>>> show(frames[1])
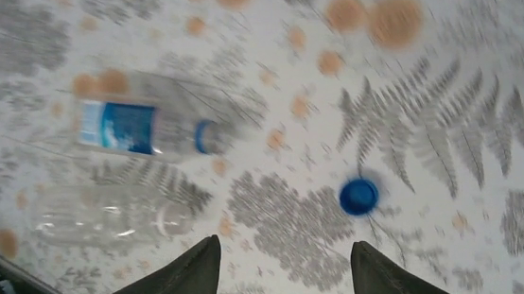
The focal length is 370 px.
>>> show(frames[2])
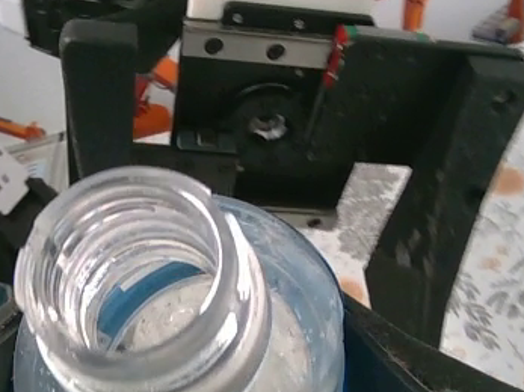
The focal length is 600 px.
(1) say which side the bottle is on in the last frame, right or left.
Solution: left
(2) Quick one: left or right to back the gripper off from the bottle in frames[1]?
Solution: right
